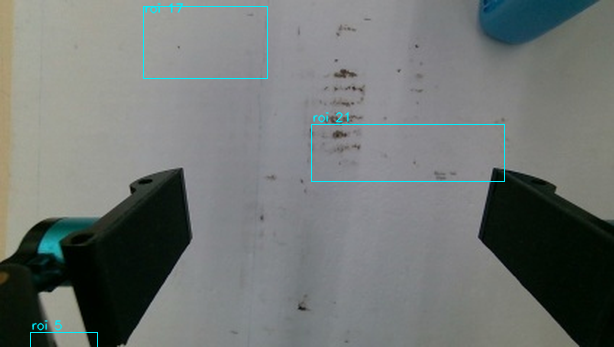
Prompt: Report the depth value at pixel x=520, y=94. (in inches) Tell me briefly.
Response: Approximately 8.9 inches.

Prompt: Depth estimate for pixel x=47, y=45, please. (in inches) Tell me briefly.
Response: That's 9.6 inches.

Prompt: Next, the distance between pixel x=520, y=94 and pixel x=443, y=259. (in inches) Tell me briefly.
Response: It's about 5.2 inches.

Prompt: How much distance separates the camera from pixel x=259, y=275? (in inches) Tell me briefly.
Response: Depth: 9.5 inches.

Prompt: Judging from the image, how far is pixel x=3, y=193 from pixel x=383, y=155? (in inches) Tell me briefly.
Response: roughly 11.9 inches

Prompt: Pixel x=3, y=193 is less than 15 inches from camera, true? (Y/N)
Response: Y

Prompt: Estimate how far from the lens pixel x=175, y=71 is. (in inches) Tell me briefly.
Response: Pixel x=175, y=71 sits about 9.4 inches away.

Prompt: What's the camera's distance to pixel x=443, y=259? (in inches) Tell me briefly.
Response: Roughly 9.1 inches.

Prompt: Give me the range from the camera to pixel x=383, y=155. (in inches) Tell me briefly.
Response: It's about 9.1 inches away.

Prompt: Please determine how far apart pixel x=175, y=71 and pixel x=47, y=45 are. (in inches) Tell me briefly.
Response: Best guess: 4.2 inches.

